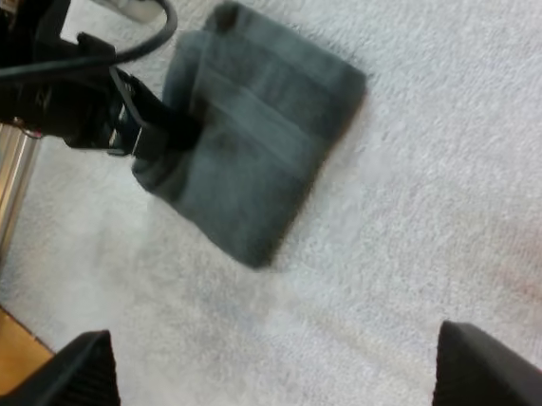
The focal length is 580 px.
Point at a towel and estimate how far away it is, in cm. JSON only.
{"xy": [272, 99], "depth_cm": 41.6}
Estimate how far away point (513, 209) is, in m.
0.31
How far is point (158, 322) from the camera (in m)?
0.46
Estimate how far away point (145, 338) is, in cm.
46.8
